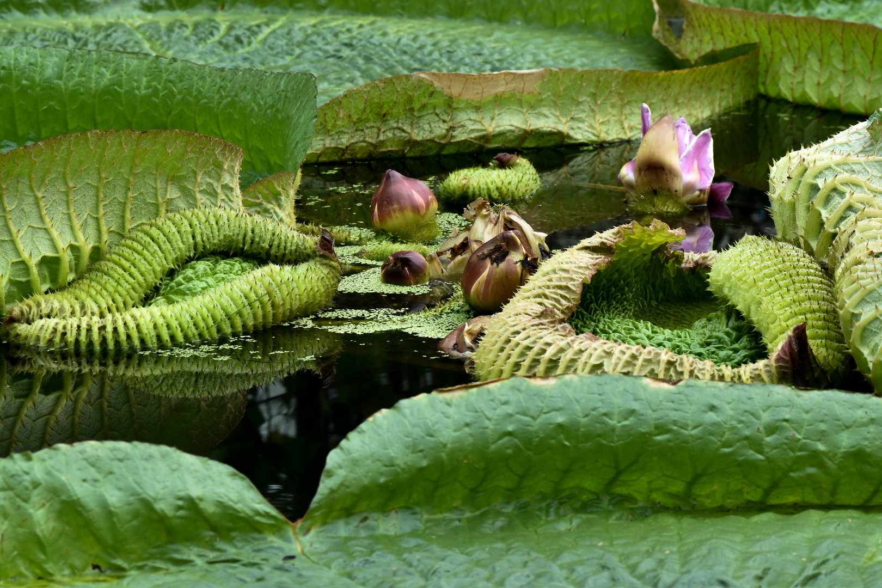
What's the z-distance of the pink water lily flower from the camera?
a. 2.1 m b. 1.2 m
a.
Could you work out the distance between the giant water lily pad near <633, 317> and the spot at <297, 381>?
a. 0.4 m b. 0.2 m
a.
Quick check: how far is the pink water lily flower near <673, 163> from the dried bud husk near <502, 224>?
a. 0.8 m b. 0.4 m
b.
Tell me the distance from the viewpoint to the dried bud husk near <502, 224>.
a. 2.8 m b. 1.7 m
b.
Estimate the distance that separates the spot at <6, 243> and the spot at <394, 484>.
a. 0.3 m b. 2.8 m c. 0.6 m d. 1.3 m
c.
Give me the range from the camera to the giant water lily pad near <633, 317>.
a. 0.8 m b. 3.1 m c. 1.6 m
c.
